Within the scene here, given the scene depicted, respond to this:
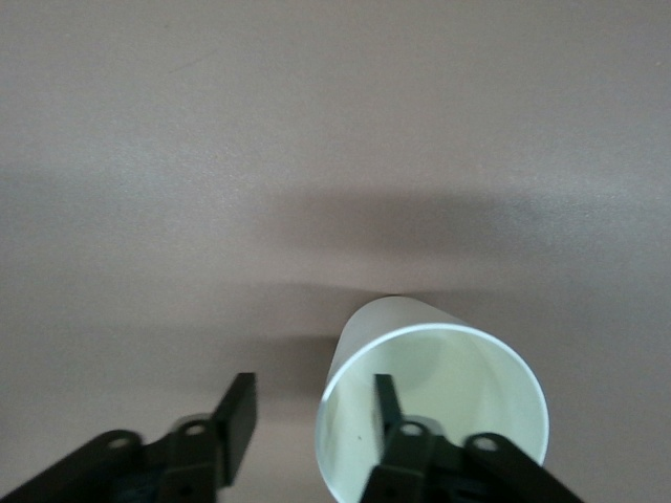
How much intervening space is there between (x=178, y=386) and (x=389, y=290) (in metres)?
0.123

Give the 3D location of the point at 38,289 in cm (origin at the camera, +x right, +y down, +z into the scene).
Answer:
(-15.4, 1.7, 20.6)

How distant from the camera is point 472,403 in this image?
7.13 inches

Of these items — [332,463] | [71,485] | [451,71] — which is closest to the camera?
[71,485]

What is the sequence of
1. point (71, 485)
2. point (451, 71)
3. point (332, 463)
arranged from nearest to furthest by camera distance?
point (71, 485)
point (332, 463)
point (451, 71)

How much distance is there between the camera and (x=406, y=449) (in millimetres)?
106

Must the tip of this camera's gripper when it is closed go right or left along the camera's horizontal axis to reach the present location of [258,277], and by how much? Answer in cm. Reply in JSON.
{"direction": "left", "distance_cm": 3.1}

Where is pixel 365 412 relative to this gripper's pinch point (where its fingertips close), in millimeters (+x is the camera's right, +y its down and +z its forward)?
(23, 13, 31)

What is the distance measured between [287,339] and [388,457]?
0.121m

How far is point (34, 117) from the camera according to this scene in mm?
195

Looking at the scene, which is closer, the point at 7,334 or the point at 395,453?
the point at 395,453

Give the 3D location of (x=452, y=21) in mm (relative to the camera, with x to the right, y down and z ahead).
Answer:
(55, -114, 195)

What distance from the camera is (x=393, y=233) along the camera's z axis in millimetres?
208

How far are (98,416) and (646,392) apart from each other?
0.300 metres

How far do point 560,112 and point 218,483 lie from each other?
0.710 feet

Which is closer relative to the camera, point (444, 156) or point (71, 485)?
point (71, 485)

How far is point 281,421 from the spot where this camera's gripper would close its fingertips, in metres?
0.065

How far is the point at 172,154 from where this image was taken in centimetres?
19.9

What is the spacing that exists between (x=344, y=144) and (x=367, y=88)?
2.9 cm

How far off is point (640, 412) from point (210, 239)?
253 mm

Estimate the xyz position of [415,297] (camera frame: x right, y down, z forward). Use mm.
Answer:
(40, 21, 212)

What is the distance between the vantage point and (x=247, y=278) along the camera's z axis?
20.9 cm

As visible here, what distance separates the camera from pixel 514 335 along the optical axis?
21.7 centimetres

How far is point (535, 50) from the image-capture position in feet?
0.650

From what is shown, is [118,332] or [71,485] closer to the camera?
[71,485]

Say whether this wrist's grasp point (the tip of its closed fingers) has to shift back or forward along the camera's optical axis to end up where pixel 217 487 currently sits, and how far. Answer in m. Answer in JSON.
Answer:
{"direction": "back", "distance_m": 0.078}

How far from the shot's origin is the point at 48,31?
19.1 cm
